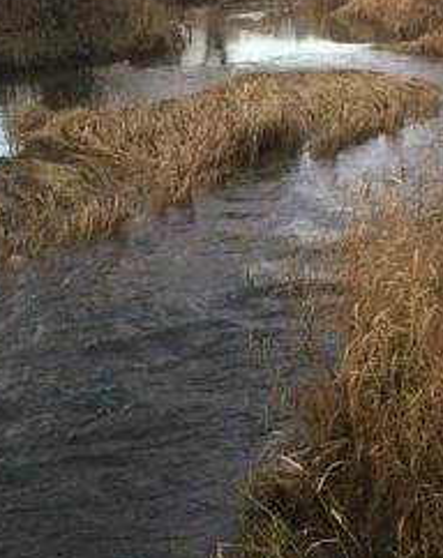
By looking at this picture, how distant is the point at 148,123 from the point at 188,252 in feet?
12.5

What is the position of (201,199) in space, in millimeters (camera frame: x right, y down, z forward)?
(-195, -782, 9562)

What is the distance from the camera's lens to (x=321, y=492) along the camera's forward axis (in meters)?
4.58

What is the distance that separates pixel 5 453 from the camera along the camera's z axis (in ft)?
17.1

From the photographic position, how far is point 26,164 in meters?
10.3

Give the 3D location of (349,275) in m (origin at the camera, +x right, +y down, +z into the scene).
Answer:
(0.82, -0.03, 6.47)

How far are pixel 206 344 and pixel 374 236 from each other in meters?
1.43

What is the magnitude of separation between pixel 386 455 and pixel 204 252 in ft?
12.2

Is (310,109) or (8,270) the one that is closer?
(8,270)

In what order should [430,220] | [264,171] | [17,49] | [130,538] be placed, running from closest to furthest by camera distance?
[130,538], [430,220], [264,171], [17,49]

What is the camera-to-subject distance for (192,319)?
681cm

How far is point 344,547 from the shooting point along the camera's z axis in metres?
4.34

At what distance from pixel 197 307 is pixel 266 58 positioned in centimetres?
1173

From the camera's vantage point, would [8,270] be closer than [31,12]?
Yes

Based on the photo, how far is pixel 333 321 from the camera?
6184mm

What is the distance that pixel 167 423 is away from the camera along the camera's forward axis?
17.9 ft

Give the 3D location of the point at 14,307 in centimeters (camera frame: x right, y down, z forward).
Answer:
(-151, 21, 709)

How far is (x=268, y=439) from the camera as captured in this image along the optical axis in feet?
17.2

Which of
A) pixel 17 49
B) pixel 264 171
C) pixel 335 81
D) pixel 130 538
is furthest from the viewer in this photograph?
pixel 17 49

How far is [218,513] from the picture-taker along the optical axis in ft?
15.3

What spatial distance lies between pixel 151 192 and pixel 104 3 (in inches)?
442

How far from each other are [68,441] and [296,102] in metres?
7.79

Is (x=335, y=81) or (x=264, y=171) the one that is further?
(x=335, y=81)
